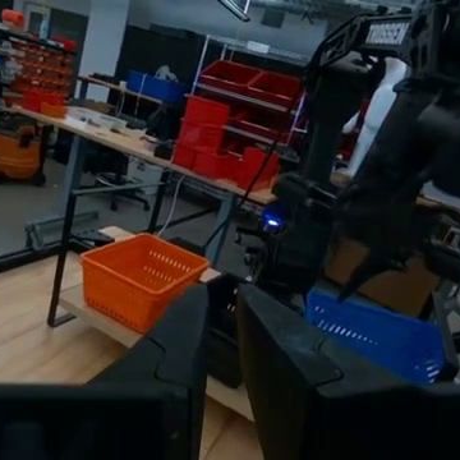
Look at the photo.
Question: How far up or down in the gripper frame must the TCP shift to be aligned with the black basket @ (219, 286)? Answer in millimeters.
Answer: Down: 196 mm.

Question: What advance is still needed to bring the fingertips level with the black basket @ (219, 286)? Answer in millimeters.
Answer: Approximately 392 mm.

